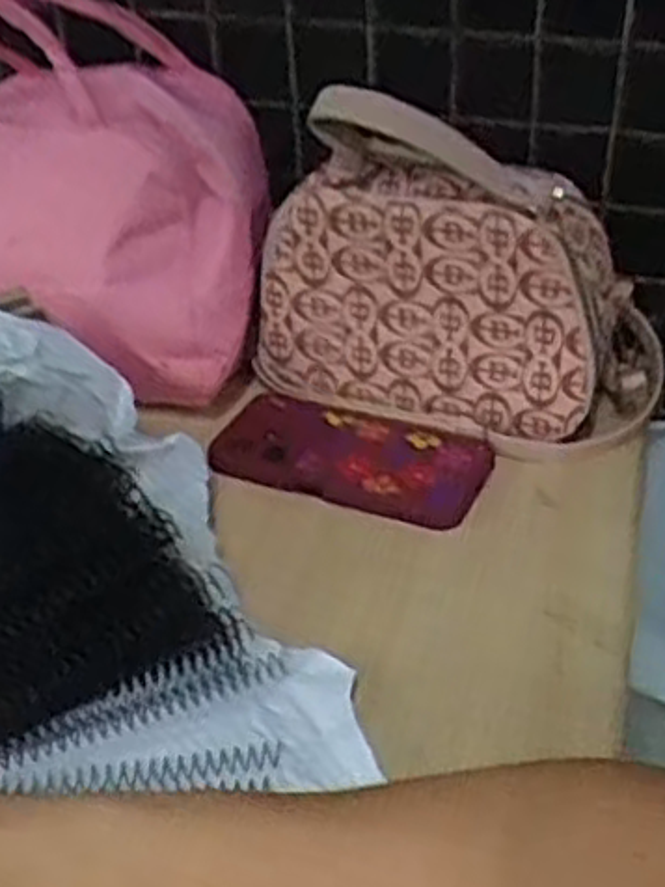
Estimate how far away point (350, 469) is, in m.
0.678
